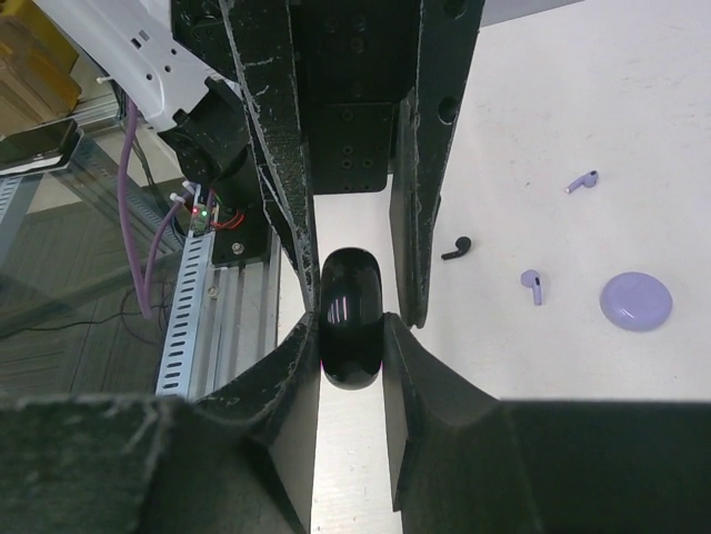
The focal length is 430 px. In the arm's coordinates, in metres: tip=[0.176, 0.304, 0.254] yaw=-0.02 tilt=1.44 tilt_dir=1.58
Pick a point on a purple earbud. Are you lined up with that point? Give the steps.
Purple earbud: at (589, 180)
Spot straight below the gripper: (353, 321)
Error right in the picture ~ 0.178 m
Error up in the picture ~ 0.234 m
Picture right, in the arm's axes = (cos(yaw), sin(yaw)) = (cos(-0.02), sin(-0.02)) = (1.000, -0.020)
Picture up, in the arm's axes = (-sin(yaw), cos(yaw)) = (0.020, 1.000)
Move = error right * picture right + error up * picture up = 0.178 * (1.000, -0.020) + 0.234 * (0.020, 1.000) = (0.183, 0.230) m
Goal = tip + move = (0.176, 0.304) + (0.183, 0.230) = (0.359, 0.534) m
Length of the move = sqrt(0.183**2 + 0.230**2) = 0.294 m
Lined up (within 0.02 m)? 0.294 >= 0.02, so no
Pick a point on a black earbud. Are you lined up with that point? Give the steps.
Black earbud: at (462, 244)
Spot straight below the gripper: (353, 321)
Error right in the picture ~ 0.049 m
Error up in the picture ~ 0.180 m
Picture right, in the arm's axes = (cos(yaw), sin(yaw)) = (cos(-0.02), sin(-0.02)) = (1.000, -0.020)
Picture up, in the arm's axes = (-sin(yaw), cos(yaw)) = (0.020, 1.000)
Move = error right * picture right + error up * picture up = 0.049 * (1.000, -0.020) + 0.180 * (0.020, 1.000) = (0.053, 0.179) m
Goal = tip + move = (0.176, 0.304) + (0.053, 0.179) = (0.229, 0.483) m
Length of the move = sqrt(0.053**2 + 0.179**2) = 0.187 m
Lined up (within 0.02 m)? 0.187 >= 0.02, so no
